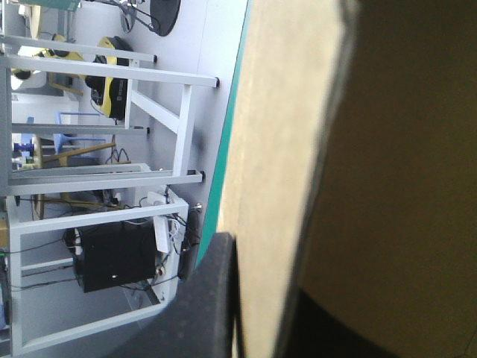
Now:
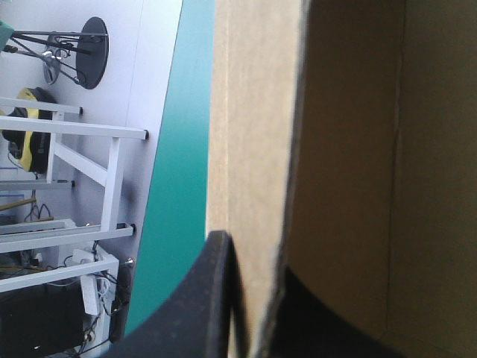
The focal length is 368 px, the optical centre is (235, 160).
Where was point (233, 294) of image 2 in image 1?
on the gripper
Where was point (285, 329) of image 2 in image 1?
on the gripper
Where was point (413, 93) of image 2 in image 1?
out of view
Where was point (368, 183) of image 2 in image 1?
out of view
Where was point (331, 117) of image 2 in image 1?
out of view
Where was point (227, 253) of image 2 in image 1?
on the gripper
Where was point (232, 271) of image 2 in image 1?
on the gripper
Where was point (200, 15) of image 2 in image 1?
out of view
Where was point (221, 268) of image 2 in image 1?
on the gripper
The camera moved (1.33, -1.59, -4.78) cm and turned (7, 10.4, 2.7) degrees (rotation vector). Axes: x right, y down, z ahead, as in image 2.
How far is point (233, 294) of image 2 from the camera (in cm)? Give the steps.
In image 1: it moves with the camera, so can't triangulate
Depth by eye ≈ 9.5 cm
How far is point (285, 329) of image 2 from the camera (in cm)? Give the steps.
In image 1: it moves with the camera, so can't triangulate
Depth by eye ≈ 6.6 cm
